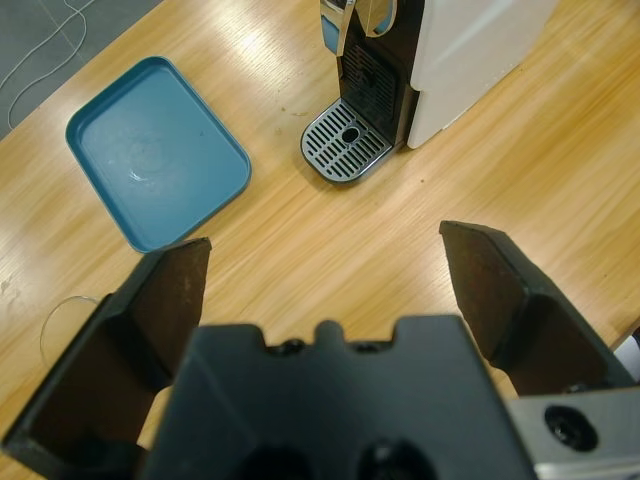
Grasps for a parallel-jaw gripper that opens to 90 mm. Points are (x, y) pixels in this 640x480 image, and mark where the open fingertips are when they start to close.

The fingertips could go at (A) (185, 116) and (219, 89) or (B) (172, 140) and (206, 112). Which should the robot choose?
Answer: A

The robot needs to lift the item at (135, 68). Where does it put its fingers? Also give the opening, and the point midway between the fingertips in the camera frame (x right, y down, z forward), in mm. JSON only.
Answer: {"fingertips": [[199, 117], [217, 103]], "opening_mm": 28, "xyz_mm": [-147, -185, 368]}

